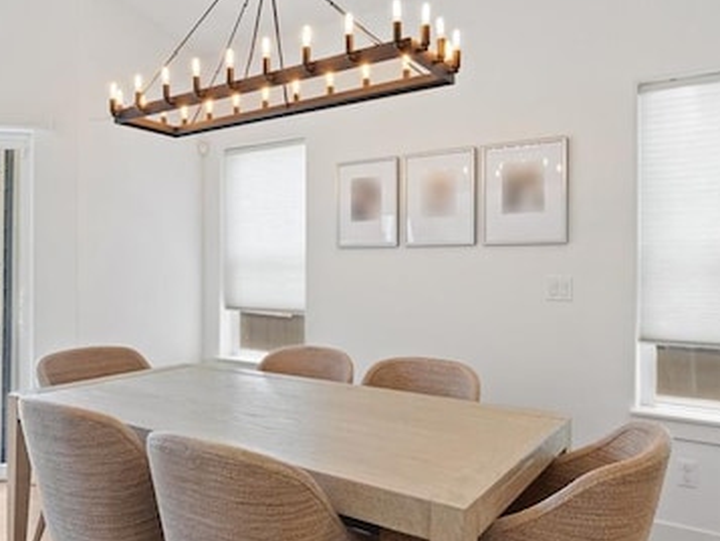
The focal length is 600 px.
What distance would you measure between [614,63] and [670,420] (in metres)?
1.69

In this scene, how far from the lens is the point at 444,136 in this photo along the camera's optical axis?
3.43 m

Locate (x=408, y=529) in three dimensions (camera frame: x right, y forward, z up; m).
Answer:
(0.10, 1.36, -0.58)

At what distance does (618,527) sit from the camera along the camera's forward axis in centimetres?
137

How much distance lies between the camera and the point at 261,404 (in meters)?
2.25

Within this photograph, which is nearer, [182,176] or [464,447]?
[464,447]

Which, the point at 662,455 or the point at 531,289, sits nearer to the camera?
the point at 662,455

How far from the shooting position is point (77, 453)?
5.48 ft

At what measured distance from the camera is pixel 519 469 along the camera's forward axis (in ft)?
5.29

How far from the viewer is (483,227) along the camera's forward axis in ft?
10.9

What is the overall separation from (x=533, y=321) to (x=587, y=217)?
585 mm

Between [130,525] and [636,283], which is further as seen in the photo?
[636,283]

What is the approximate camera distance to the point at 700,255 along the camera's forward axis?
2832 mm

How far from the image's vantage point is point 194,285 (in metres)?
4.38

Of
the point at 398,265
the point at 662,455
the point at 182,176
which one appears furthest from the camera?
the point at 182,176

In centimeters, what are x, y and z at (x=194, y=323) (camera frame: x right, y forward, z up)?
(-124, 438, -40)

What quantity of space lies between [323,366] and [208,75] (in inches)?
103

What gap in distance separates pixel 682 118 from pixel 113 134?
3.23m

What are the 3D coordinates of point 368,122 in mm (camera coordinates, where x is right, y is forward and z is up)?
(37, 3673, 900)

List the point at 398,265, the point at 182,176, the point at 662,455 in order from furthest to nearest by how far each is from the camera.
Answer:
the point at 182,176 > the point at 398,265 > the point at 662,455

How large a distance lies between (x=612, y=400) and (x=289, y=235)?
220 centimetres

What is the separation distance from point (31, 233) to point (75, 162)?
1.69 feet

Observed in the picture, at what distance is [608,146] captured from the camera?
9.82 ft
